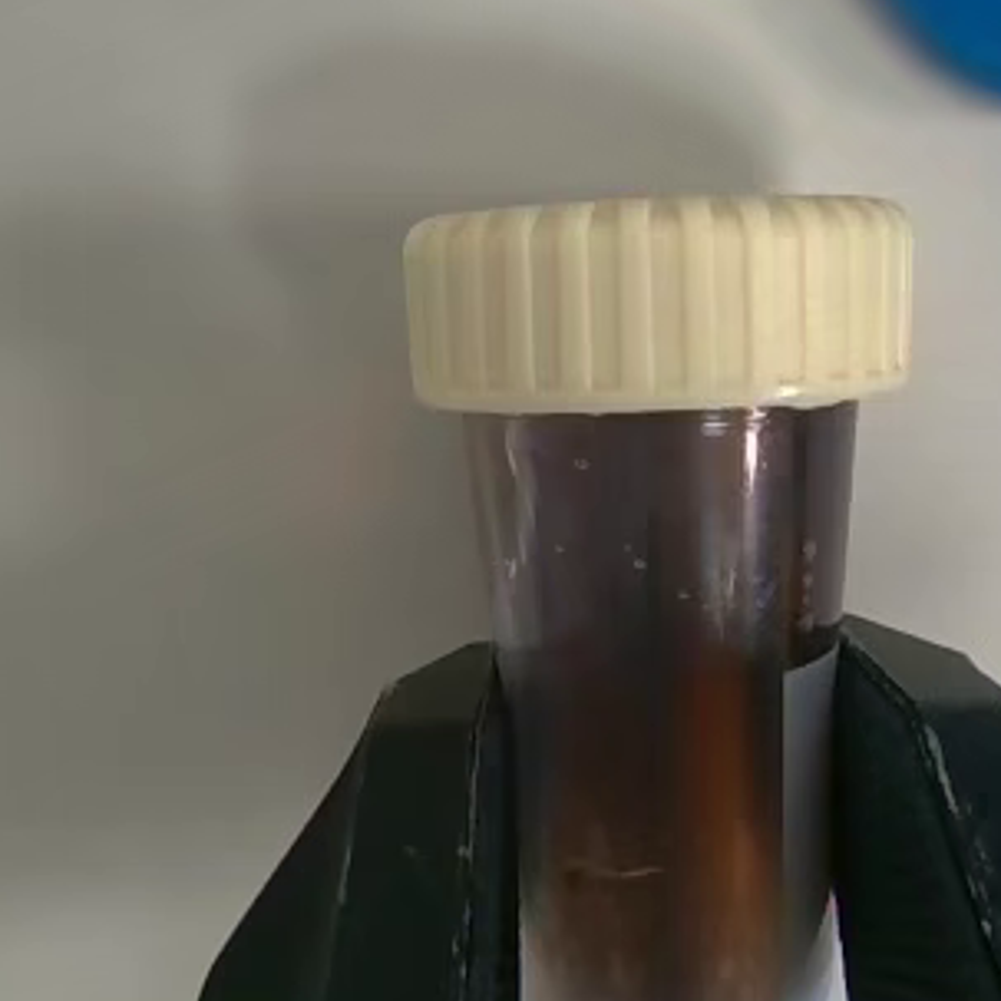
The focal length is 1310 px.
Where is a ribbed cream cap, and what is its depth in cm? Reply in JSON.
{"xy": [642, 305], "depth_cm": 7.5}
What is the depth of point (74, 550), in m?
0.105
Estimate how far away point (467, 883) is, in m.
0.069
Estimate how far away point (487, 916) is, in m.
0.070
